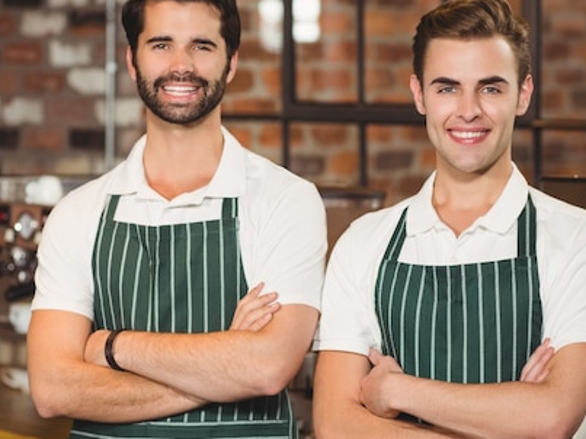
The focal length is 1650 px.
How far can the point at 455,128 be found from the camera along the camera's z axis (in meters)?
2.47

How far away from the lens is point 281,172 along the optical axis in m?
2.86

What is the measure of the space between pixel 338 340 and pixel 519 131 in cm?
152

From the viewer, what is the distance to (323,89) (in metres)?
4.43

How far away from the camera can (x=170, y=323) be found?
278 cm

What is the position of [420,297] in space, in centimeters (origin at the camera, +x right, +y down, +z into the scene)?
(20, 12, 253)

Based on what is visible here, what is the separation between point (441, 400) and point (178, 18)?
2.66 ft

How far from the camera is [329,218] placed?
3368 mm

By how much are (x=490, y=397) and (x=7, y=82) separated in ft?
10.1

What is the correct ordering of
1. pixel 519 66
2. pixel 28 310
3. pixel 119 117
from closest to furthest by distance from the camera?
1. pixel 519 66
2. pixel 28 310
3. pixel 119 117

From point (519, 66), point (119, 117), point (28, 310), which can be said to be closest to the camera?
point (519, 66)

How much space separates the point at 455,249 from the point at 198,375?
475 mm

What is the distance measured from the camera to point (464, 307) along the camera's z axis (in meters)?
2.51

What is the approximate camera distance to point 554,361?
7.98 feet

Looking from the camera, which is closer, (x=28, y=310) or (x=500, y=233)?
(x=500, y=233)

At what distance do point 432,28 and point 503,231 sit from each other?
0.33 metres

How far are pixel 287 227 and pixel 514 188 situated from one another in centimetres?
43

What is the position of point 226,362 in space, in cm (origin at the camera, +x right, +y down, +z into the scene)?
(-11, 23, 267)

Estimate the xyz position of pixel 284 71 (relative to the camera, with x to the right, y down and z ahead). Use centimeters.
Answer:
(-2, -41, 453)

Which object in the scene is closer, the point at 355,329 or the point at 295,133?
the point at 355,329

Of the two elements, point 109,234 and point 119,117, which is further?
point 119,117

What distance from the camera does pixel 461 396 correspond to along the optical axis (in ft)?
7.88

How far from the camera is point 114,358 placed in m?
2.74
